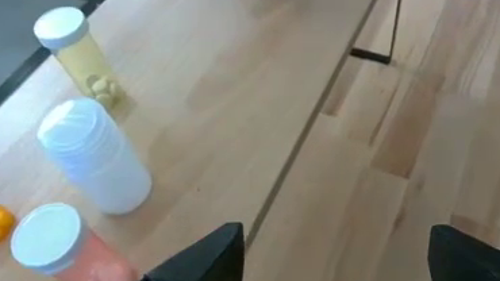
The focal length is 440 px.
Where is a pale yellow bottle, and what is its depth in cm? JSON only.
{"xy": [61, 29], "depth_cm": 23.5}
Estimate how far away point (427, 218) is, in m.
0.38
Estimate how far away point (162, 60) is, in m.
0.30
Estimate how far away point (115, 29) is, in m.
0.32
